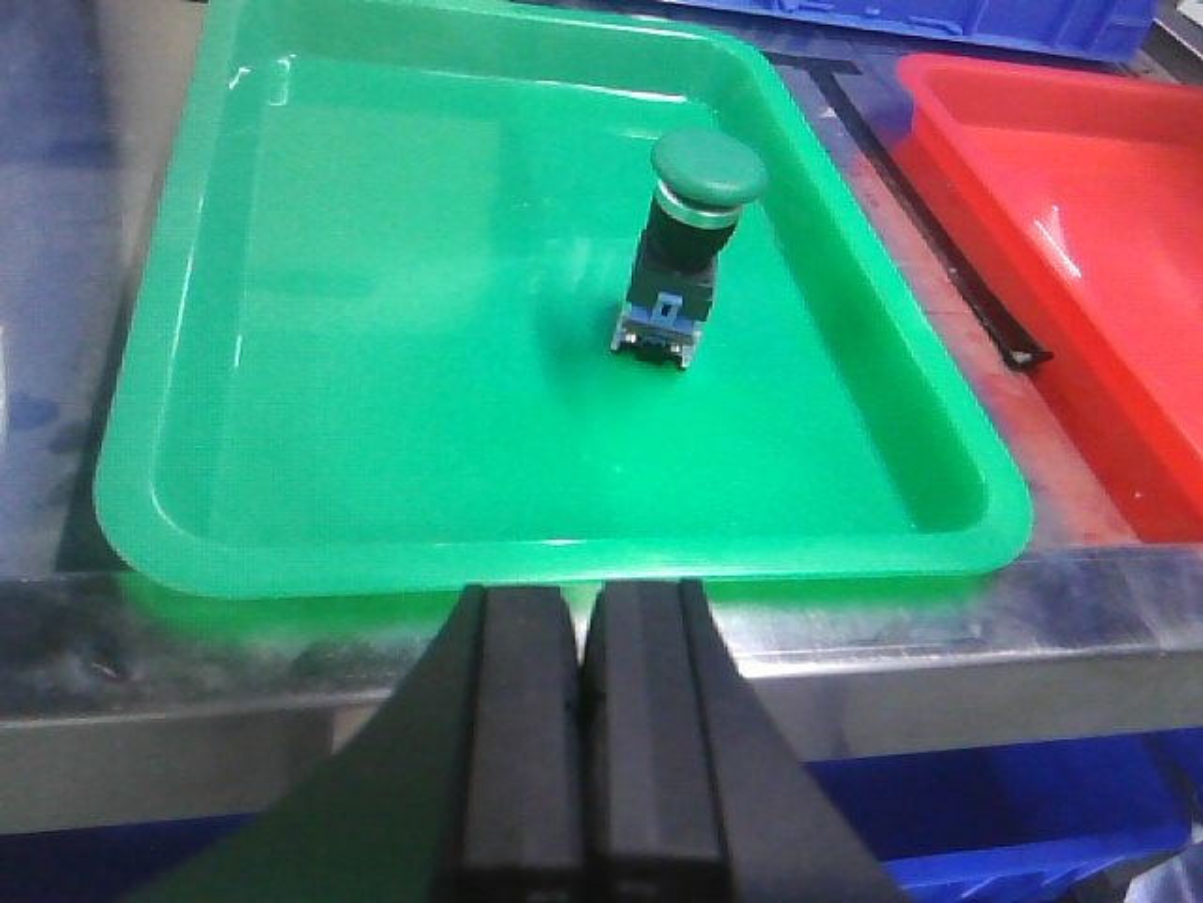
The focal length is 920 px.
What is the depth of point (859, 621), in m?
0.264
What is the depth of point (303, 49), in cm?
42.6
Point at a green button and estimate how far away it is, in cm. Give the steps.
Location: (707, 168)
Edge pixels: (653, 161), (765, 175)
Size in pixels = sqrt((765 - 653)^2 + (175 - 161)^2) = 113 px
Real size ≈ 3.6 cm
Depth = focal length * real size / size in pixels = 920 * 3.6 / 113 = 29.3 cm
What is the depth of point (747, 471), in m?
0.311
